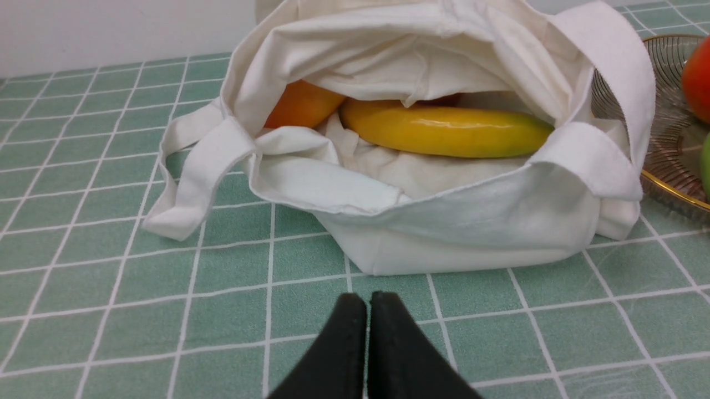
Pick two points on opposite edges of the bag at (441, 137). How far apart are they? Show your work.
Real size ≈ 34.0 cm
Edges: (163, 137), (649, 137)
Size in the image = 649 - 163 = 486 px
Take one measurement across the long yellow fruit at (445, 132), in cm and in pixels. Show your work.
Real size ≈ 3.3 cm
Edges: (443, 155), (448, 107)
Size in the image = √((448 - 443)² + (155 - 107)²) = 48 px
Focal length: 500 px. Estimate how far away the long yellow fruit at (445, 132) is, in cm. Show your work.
Distance from the camera = focal length × real size / size in the image = 500 × 3.3 / 48 = 34.4 cm
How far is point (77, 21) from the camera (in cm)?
52.3
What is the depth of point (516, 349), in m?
0.262
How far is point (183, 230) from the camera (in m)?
0.318
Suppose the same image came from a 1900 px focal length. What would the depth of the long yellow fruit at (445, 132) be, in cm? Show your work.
Distance from the camera = focal length × real size / size in the image = 1900 × 3.3 / 48 = 130.6 cm
